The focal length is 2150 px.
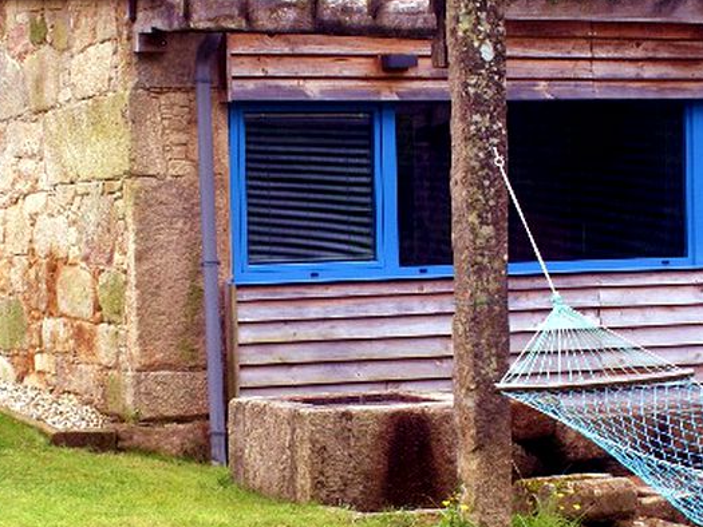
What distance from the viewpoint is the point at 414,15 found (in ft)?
45.0

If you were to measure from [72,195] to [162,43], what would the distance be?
1572mm

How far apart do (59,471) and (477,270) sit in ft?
11.0

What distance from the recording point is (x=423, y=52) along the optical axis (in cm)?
1398

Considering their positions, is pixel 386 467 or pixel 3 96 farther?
pixel 3 96

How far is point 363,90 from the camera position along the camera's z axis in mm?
13854

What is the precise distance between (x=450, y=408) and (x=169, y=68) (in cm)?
345

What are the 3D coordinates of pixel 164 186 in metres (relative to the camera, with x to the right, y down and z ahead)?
(-1.17, -0.48, 13.47)

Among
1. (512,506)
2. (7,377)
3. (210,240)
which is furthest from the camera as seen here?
(7,377)

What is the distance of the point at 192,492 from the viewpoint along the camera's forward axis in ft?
37.3

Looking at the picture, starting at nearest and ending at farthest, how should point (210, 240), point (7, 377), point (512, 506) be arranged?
point (512, 506) < point (210, 240) < point (7, 377)

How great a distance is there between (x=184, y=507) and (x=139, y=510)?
0.91ft

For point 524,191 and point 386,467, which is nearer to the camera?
point 386,467

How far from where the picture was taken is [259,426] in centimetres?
1165

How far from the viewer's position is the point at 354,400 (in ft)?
42.9

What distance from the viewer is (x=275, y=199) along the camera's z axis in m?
13.7

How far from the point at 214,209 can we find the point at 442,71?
183 centimetres

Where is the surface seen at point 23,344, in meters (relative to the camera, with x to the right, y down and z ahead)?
(-2.39, 0.59, 15.59)

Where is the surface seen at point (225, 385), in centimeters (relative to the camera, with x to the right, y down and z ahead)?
(-79, 77, 1345)

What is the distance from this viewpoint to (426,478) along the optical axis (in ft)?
36.5

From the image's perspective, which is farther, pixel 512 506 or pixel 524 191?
pixel 524 191

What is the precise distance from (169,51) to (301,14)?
2.83 ft

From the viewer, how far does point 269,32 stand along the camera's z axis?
1334cm
